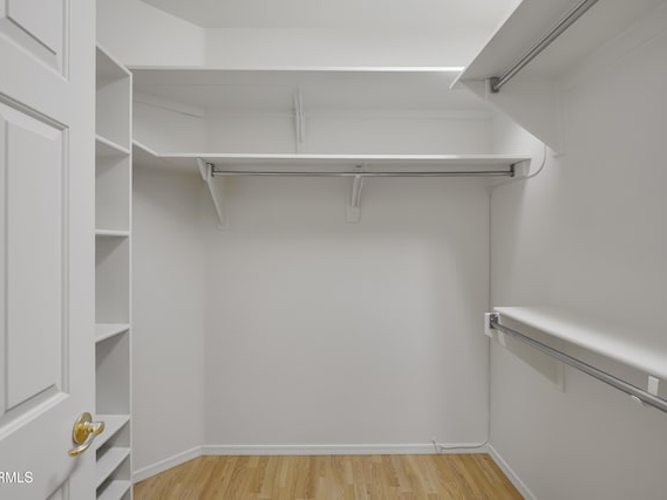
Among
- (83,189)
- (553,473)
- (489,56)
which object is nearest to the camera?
(83,189)

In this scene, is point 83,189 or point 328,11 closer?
point 83,189

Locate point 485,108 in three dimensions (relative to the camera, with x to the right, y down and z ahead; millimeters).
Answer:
(924, -863, 2345)

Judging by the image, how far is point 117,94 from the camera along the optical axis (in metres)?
1.58

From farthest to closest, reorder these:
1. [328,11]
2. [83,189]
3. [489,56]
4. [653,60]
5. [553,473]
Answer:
[328,11] → [553,473] → [489,56] → [653,60] → [83,189]

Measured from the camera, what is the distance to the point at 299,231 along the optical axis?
2402mm

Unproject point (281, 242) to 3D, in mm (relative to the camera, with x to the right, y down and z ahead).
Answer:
(-327, -45, 2399)

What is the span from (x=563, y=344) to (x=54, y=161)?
1.79m

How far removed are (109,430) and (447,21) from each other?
2.65 metres

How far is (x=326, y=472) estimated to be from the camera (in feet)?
7.20

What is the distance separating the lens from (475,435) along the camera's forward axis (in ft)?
7.99

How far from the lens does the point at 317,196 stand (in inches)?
94.4

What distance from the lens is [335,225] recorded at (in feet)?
7.90

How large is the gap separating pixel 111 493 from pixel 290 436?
1.11 metres

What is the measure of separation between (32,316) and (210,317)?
1747 mm

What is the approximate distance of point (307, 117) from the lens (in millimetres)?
2368

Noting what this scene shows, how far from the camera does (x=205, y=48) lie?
2.22 metres

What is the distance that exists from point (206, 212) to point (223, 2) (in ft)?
3.76

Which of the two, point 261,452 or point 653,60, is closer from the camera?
point 653,60

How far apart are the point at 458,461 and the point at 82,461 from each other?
2.15 metres

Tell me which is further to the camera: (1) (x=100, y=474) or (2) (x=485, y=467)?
(2) (x=485, y=467)

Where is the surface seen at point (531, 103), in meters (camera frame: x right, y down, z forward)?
(0.85, -0.63, 1.66)

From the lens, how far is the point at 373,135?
241 cm
